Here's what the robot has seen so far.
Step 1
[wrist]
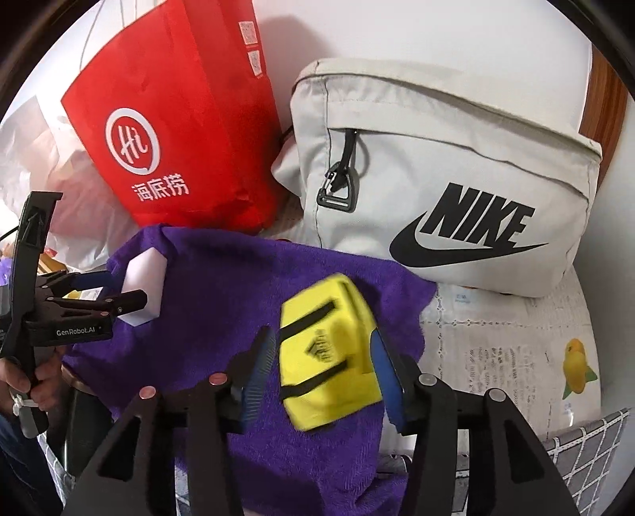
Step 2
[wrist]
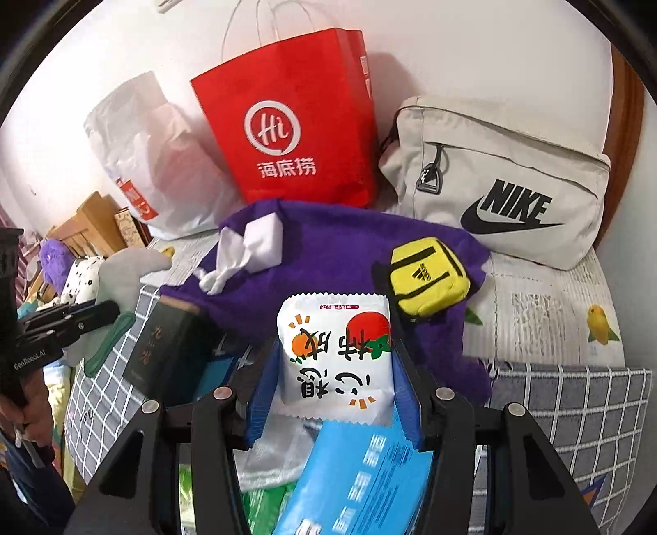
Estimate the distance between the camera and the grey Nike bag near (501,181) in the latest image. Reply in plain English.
Depth: 22.7 cm.
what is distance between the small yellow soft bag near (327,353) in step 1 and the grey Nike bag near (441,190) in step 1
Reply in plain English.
13.7 cm or so.
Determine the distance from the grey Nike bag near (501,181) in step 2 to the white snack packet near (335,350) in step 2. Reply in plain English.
Just about 26.8 cm.
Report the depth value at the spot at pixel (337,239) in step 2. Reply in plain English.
Its depth is about 34.5 cm.
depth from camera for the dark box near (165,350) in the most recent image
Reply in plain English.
It's roughly 21.6 cm from the lens.
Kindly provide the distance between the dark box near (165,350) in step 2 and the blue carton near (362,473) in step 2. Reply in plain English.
22.1 cm or so.
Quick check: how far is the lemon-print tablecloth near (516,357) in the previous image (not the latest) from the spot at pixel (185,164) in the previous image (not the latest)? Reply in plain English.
~35.2 cm
